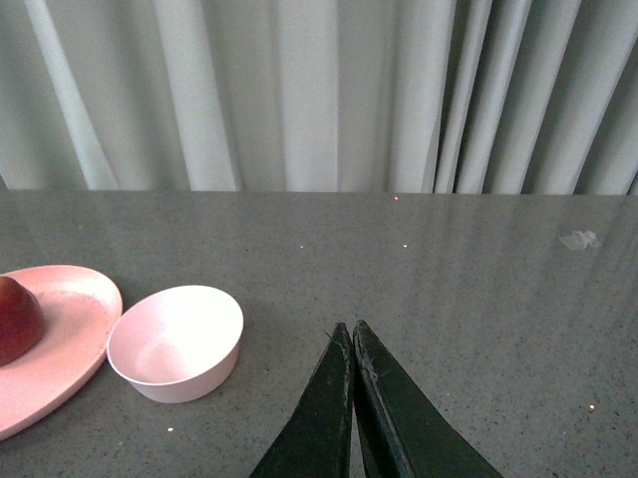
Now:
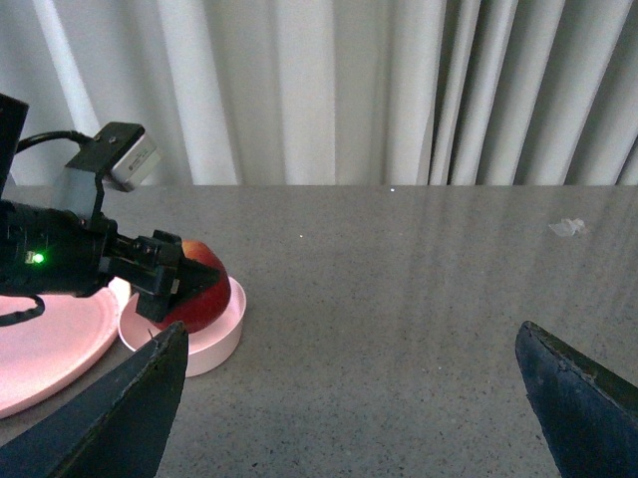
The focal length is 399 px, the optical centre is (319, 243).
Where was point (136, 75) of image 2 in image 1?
[131, 76]
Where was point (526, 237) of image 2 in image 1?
[536, 250]
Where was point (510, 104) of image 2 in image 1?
[520, 111]
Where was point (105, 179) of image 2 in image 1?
moved
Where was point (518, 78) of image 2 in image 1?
[529, 84]
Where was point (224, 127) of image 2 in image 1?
[223, 132]
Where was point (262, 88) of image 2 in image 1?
[263, 91]
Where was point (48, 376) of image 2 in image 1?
[30, 401]
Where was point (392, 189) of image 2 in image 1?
[396, 197]
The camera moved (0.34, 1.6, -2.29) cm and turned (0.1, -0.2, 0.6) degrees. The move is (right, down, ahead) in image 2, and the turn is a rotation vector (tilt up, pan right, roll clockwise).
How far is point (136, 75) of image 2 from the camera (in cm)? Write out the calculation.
In image 1: (131, 76)
Lens distortion: small
Corrected for the turn = (131, 76) rotated by (-0.1, 0.2, -0.6) degrees = (131, 79)
Parallax in x = 131 - 136 = -5 px, too small to triangulate
Depth ~ 62.8 cm
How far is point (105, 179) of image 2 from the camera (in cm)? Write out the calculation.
In image 1: it moved, so can't triangulate
Depth ~ 27.1 cm
